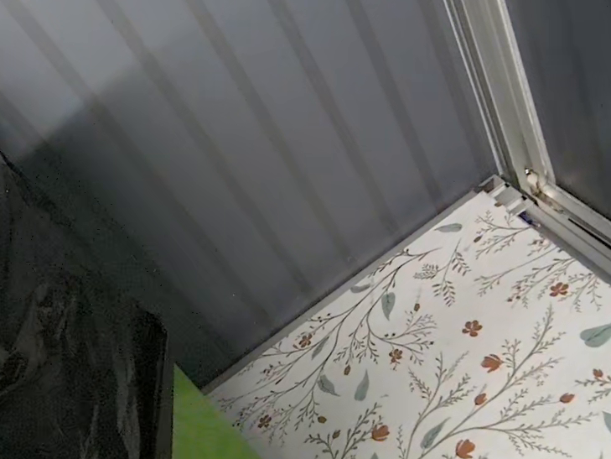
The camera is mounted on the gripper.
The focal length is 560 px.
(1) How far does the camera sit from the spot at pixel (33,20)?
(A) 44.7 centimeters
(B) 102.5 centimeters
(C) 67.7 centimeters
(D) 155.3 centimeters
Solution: A
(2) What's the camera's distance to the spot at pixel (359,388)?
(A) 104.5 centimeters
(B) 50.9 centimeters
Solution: B
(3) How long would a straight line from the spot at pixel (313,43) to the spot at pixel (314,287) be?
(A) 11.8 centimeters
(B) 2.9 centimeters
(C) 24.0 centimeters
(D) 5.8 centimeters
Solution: C
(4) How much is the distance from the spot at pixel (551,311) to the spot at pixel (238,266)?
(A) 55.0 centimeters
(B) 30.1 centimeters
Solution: B
